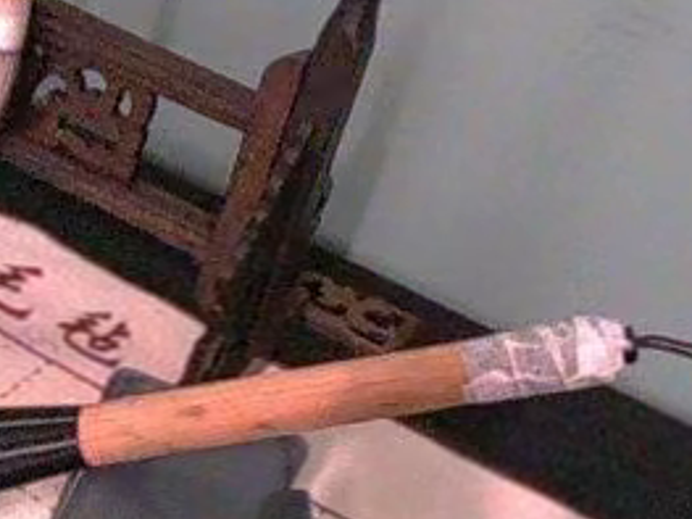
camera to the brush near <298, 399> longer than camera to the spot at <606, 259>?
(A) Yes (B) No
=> B
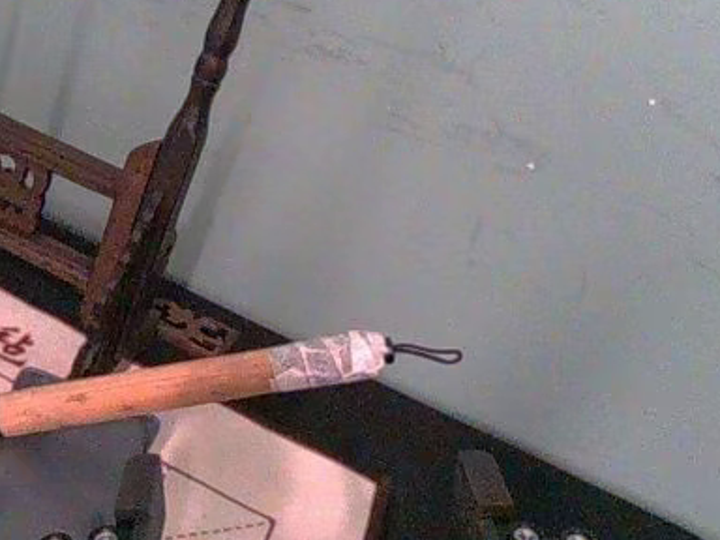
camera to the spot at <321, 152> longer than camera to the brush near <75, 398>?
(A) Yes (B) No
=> A
